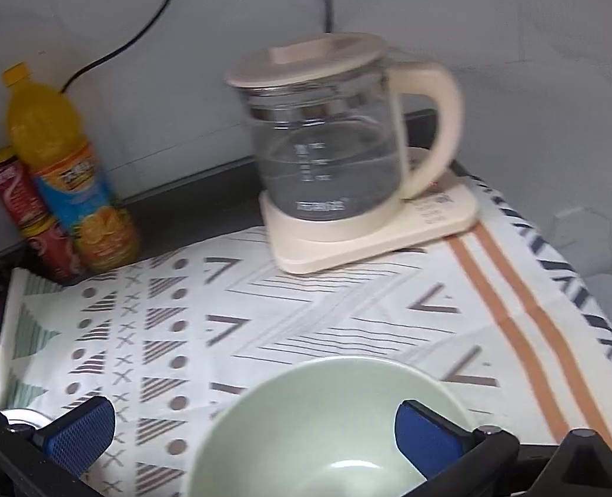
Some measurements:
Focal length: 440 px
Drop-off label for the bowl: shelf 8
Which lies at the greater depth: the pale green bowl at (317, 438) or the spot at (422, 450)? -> pale green bowl at (317, 438)
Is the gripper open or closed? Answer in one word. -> Open
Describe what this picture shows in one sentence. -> A gripper is over a pale green bowl on a patterned cloth, with a glass kettle on a cream base, an orange drink bottle and red cans behind it.
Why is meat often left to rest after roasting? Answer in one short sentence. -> Resting helps the meat keep more of its juices when it is cut.
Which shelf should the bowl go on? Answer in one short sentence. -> The bowl should go on shelf 8.
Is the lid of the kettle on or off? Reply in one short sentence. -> The lid is on the kettle.
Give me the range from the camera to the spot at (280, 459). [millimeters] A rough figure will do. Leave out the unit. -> 235
